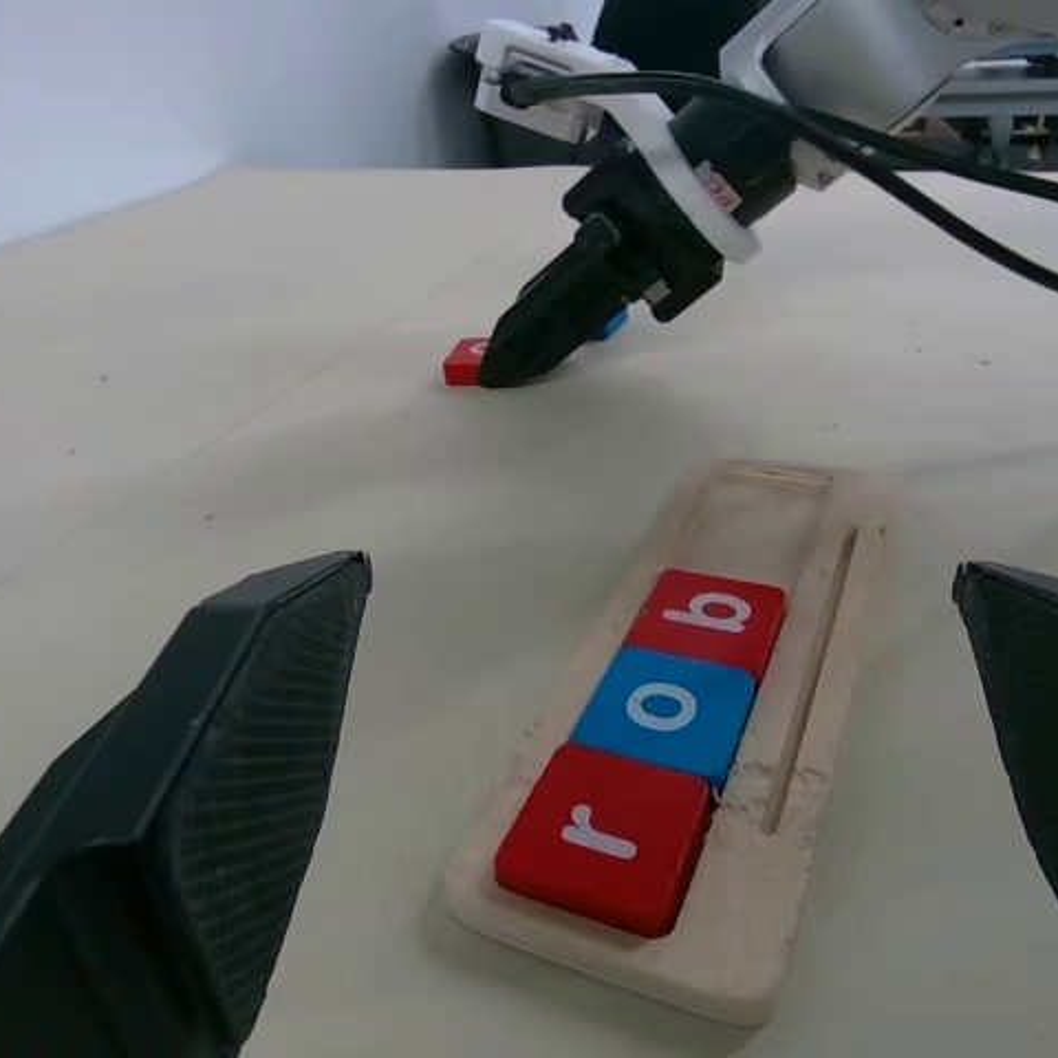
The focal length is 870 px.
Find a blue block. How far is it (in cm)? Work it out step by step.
Pixel: (664, 710)
Endpoints: (597, 685), (742, 734)
Apparent size = sqrt((742 - 597)^2 + (734 - 685)^2) = 153 px
True size: about 3.3 cm
Distance from the camera = focal length * true size / apparent size = 870 * 3.3 / 153 = 18.8 cm
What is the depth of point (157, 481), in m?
0.330
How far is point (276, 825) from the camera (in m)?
0.074
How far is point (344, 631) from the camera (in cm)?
9.5
